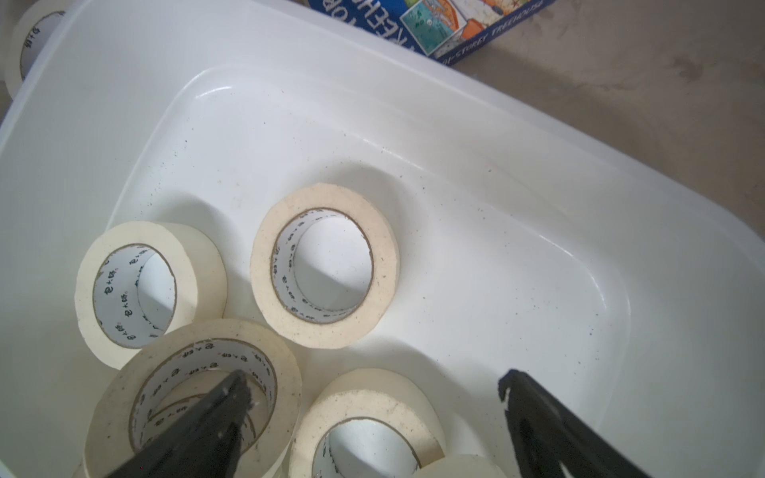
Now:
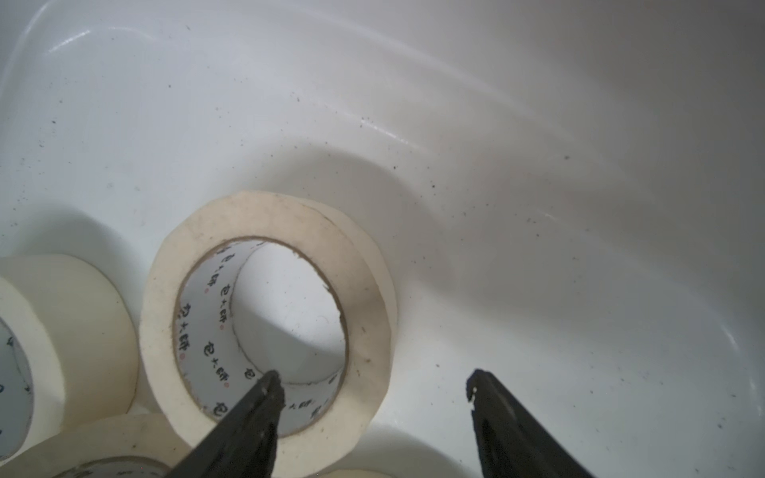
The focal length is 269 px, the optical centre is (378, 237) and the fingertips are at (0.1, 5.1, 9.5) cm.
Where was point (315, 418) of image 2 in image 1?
[352, 311]
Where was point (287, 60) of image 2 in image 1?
[339, 112]
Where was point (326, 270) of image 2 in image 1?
[363, 227]
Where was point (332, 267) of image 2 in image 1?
[366, 225]
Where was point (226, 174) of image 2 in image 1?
[297, 176]
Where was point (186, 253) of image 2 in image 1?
[283, 216]
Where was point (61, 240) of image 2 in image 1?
[181, 215]
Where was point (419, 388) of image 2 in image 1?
[412, 312]
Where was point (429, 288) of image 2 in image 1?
[419, 249]
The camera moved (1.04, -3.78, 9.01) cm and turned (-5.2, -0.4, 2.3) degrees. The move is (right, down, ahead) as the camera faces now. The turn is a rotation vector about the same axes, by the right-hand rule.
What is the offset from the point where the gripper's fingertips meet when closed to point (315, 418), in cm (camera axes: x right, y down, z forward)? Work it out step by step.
Match in image 1: (352, 311)
Lens distortion: small
Without the rotation = (352, 311) rotated by (5.2, 0.4, -2.3) degrees = (357, 286)
Shift in y = 286 − 418 = -132 px
Pixels from centre = 286 − 237 = 49 px
Depth = (focal length × move down − pixels from centre × move ahead) / shift = (269 × (-3.78) − 49 × 9.01) / (-132) = (-1016.82 − 441.49) / (-132) = -1458.31 / (-132) = 11.0 cm
Right of the camera ≈ -2.6 cm
Down from the camera ≈ 6.9 cm
Offset = (right, down, depth) − fingertips = (-2.6, 6.9, 11.0) − (0.1, 5.1, 9.5) = (-2.7, 1.8, 1.5) cm
Between the fingers? no
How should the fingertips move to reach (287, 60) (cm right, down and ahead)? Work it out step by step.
Match in image 1: (339, 112)
Lens distortion: small
Without the rotation = (339, 112) rotated by (5.2, 0.4, -2.3) degrees = (333, 83)
Shift in x = 333 − 287 = 46 px
Pixels from centre = 333 − 378 = -45 px
Depth = (focal length × move right − pixels from centre × move ahead) / shift = (269 × 1.04 − (-45) × 9.01) / 46 = (279.76 − (-405.45)) / 46 = 685.21 / 46 = 14.9 cm
Right of the camera ≈ -5.1 cm
Down from the camera ≈ -9.2 cm
Offset = (right, down, depth) − fingertips = (-5.1, -9.2, 14.9) − (0.1, 5.1, 9.5) = (-5.2, -14.3, 5.4) cm
Between the fingers? no
